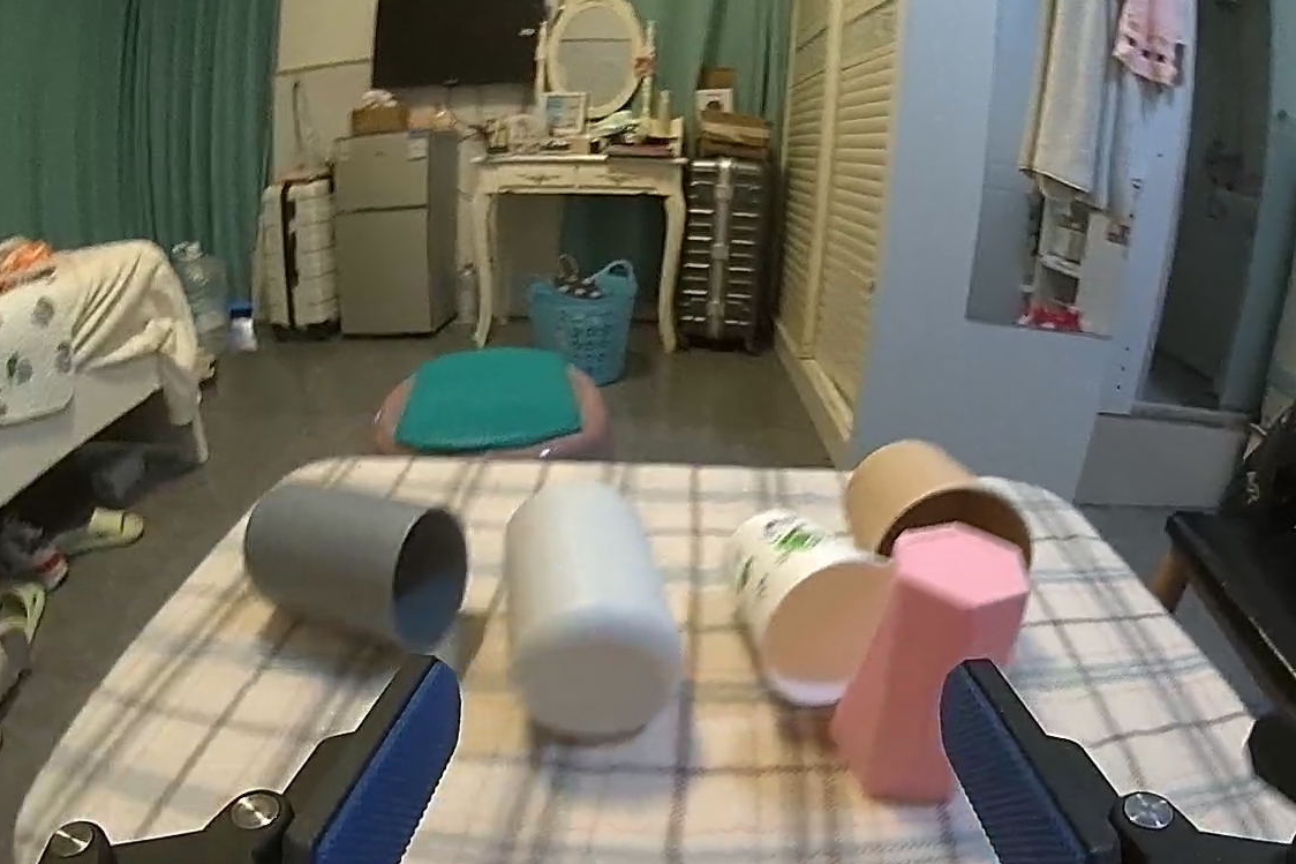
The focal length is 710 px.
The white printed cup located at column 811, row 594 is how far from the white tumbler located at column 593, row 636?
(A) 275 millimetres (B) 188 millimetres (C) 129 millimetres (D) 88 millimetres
(D)
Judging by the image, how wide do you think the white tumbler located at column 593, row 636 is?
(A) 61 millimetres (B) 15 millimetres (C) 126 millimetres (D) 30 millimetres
(A)
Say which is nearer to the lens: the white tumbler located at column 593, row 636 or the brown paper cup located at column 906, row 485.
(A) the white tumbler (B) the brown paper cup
(A)
